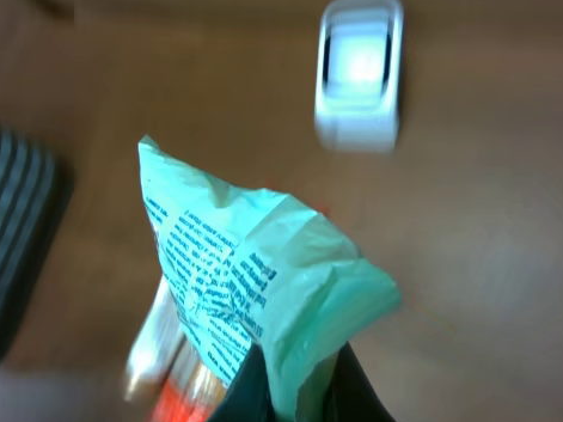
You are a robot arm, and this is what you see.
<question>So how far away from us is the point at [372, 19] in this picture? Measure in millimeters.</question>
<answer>~390 millimetres.</answer>
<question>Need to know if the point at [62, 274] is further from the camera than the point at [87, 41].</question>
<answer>No.</answer>
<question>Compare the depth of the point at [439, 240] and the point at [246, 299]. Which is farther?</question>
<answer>The point at [439, 240].</answer>
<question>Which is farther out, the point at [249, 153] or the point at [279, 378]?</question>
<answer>The point at [249, 153].</answer>
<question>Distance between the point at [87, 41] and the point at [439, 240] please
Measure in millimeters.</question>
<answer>~714 millimetres.</answer>
